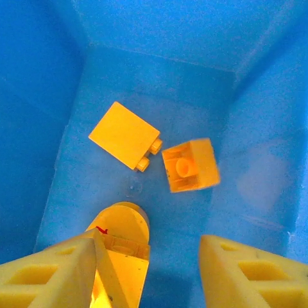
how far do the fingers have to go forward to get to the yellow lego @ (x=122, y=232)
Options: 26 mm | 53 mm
53 mm
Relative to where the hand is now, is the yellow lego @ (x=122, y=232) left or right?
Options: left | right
left
